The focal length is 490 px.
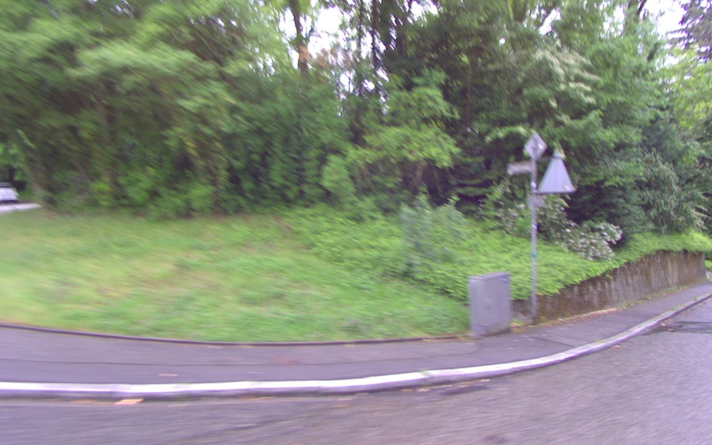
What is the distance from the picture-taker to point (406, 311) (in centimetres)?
827

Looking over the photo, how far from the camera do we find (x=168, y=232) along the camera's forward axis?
1038cm

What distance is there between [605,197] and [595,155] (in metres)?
1.43

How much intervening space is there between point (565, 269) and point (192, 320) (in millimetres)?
8151

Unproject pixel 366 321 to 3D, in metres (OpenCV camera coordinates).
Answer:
(0.16, 1.47, 7.58)

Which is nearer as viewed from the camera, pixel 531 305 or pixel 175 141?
pixel 531 305

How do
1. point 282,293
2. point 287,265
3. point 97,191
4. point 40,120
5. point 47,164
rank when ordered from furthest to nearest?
point 47,164 → point 97,191 → point 40,120 → point 287,265 → point 282,293

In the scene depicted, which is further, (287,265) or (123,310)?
(287,265)

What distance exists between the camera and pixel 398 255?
989 cm

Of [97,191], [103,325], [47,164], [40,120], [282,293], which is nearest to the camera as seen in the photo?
[103,325]

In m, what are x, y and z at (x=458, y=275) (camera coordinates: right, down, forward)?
(2.05, 1.02, 9.70)

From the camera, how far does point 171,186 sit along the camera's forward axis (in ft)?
40.2

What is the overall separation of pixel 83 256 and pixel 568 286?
9.95 m

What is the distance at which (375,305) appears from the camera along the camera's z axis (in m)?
8.24

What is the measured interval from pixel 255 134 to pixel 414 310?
5603 mm

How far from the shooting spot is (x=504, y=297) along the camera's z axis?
28.4 feet

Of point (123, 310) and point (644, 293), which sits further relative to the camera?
point (644, 293)

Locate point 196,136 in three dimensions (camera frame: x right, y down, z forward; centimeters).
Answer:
(-384, -199, 1211)

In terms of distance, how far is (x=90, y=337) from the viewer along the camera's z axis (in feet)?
21.0

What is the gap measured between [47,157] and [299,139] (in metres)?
6.93

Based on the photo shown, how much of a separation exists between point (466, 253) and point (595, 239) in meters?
4.29

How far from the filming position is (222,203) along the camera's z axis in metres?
12.1

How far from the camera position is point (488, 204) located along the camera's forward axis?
12912 mm
